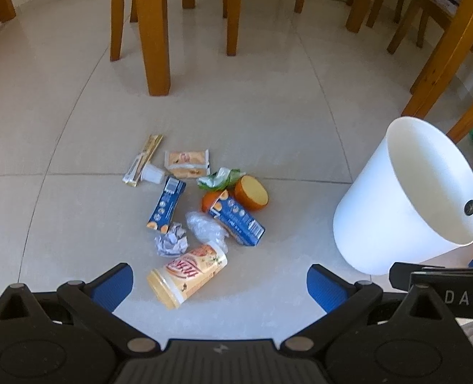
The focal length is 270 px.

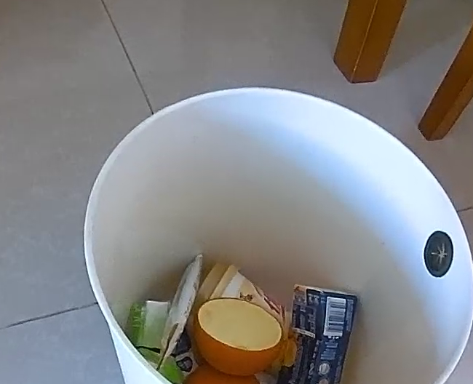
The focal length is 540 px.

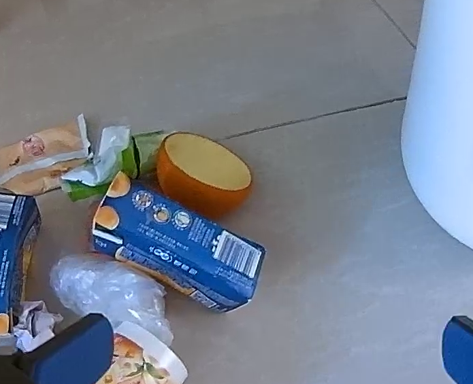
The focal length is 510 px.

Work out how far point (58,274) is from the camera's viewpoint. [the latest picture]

Roughly 346 mm

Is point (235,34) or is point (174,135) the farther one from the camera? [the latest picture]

Point (235,34)

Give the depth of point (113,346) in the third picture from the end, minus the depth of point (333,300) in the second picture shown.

-381 mm

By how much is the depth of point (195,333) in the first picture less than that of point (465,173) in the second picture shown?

364 mm

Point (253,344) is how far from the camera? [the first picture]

Roughly 59 mm

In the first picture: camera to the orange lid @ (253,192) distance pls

Roughly 522 mm

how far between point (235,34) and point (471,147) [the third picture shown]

Roughly 302 mm

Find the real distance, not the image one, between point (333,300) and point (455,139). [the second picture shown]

Roughly 508 mm

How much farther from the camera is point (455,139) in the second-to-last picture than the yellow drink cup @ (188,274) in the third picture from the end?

414 mm

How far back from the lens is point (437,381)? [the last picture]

Roughly 312 mm

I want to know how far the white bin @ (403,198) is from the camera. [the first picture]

Roughly 301 mm

